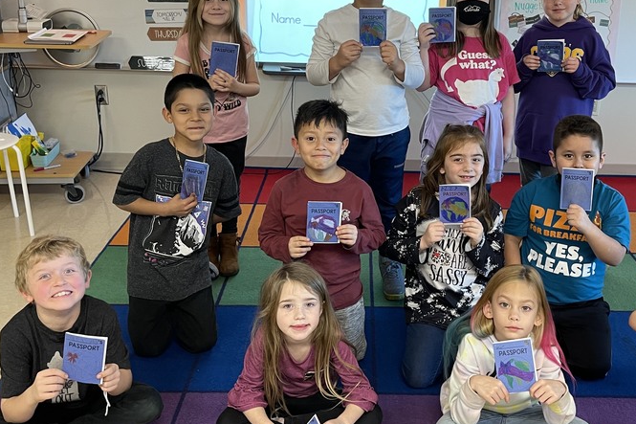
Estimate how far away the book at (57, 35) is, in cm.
426.6
